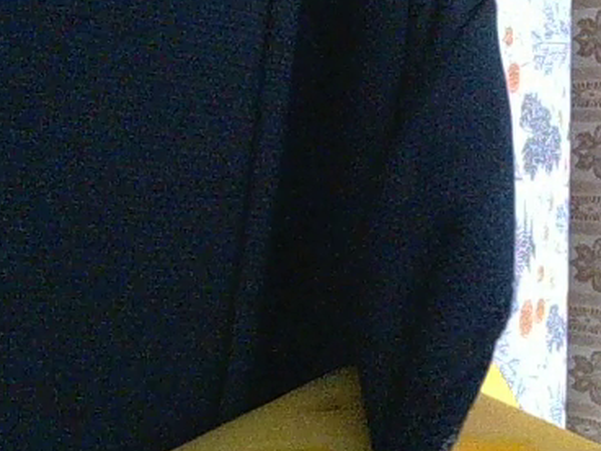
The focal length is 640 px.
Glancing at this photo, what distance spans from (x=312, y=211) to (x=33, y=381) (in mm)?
44

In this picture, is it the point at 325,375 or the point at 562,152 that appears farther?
the point at 562,152

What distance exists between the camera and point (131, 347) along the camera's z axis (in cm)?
9.1

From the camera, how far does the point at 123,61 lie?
0.087m

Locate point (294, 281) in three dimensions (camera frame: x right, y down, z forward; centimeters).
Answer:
(-0.1, 0.9, 10.0)

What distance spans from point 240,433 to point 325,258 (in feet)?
0.093

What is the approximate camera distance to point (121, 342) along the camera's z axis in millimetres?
91

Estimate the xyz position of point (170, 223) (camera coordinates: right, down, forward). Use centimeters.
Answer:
(-1.8, -0.1, 9.2)

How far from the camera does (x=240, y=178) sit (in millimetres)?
95

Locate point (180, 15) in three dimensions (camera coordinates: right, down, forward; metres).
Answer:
(-0.017, -0.029, 0.088)

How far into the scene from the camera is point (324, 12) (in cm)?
9.5

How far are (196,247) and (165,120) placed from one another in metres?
0.018

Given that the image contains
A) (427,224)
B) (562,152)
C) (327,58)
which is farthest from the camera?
(562,152)

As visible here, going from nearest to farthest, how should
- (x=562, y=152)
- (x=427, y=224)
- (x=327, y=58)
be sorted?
(x=427, y=224) → (x=327, y=58) → (x=562, y=152)

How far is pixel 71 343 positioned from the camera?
8.9 cm

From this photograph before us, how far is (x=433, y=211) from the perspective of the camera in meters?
0.074

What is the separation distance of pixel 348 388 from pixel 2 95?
0.058 metres

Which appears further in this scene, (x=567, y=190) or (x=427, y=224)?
(x=567, y=190)

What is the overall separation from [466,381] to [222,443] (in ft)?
0.094

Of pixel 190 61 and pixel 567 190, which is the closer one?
pixel 190 61

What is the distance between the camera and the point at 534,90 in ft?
2.001

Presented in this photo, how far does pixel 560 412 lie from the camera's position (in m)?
0.730

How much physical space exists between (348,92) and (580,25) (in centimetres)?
76.6
